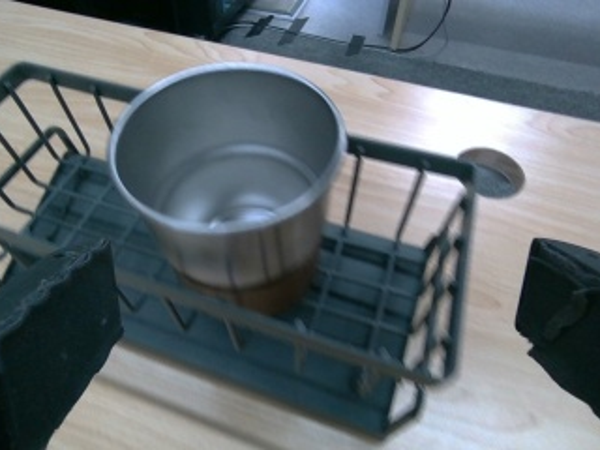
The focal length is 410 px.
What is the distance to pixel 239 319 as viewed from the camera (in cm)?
13.6

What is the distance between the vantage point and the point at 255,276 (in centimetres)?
15.2

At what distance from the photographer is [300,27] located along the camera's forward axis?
1.643m

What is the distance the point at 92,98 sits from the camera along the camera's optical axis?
1.151 ft

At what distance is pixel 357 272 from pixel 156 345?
11.3 centimetres

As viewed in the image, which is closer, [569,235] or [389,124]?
[569,235]

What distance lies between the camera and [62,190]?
226 millimetres

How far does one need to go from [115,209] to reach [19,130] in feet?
0.559

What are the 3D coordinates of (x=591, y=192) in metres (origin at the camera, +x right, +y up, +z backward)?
(0.203, 0.023, -0.292)

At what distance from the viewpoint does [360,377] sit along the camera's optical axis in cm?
19.2

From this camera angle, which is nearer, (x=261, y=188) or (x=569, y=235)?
(x=261, y=188)

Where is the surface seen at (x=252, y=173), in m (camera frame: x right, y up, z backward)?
(-0.022, 0.024, -0.189)

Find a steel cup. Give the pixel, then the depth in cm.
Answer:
(227, 182), 19.0 cm

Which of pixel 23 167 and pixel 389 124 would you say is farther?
pixel 389 124

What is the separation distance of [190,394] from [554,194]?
27.2 centimetres

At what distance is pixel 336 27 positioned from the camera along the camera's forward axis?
164.0 centimetres

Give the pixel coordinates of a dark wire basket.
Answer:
(411, 310)

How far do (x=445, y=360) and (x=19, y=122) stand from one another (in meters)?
0.368

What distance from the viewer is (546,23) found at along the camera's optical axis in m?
1.654
